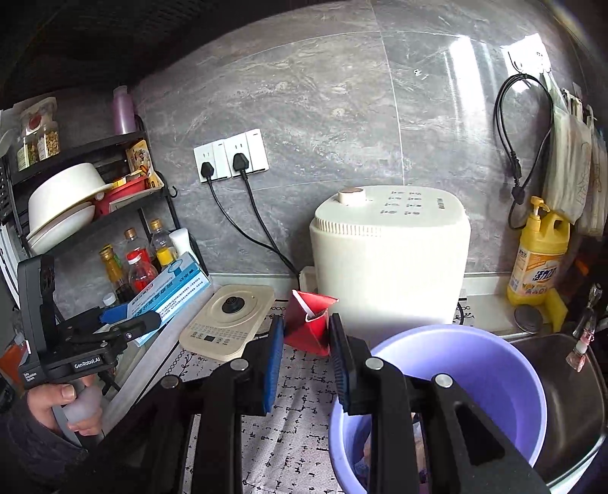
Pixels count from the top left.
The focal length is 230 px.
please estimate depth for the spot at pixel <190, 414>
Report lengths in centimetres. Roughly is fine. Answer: 6 cm
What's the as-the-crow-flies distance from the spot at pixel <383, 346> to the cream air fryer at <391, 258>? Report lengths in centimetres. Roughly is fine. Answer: 8 cm
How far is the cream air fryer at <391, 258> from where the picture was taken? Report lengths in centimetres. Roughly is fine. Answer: 22 cm
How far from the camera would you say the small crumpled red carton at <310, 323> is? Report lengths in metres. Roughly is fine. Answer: 0.11 m
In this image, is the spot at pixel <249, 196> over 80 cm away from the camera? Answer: nope
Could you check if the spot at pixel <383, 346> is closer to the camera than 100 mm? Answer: nope
